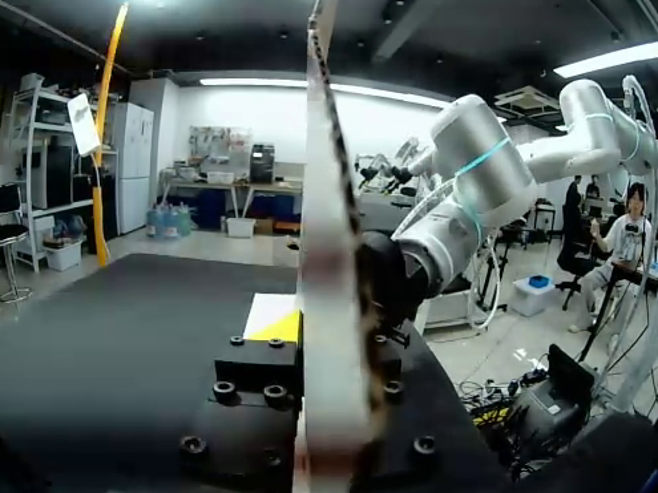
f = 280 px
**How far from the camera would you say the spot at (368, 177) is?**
about 7 feet

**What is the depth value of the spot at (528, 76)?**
about 10 feet

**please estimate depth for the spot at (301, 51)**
about 13 feet

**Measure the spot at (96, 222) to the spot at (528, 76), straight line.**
about 17 feet

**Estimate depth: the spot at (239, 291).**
about 2 feet

